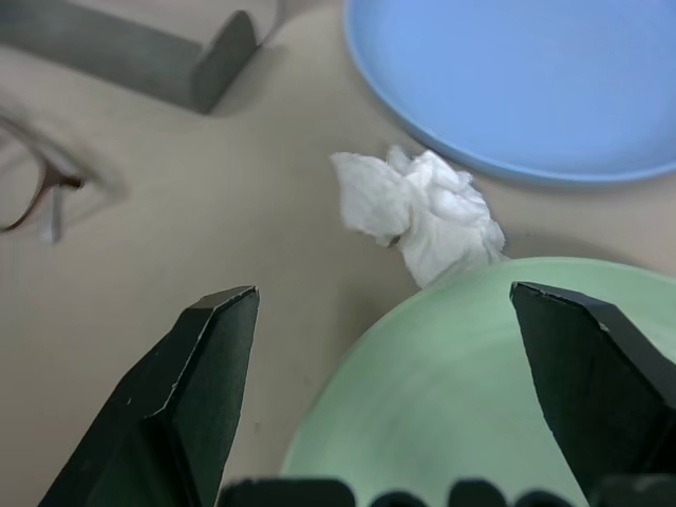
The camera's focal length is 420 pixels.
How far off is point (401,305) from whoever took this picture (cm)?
14.6
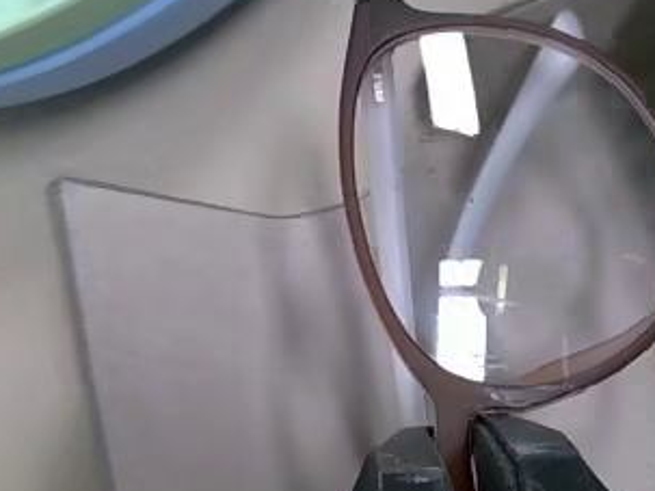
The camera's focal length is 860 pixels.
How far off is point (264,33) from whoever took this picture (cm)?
17.4
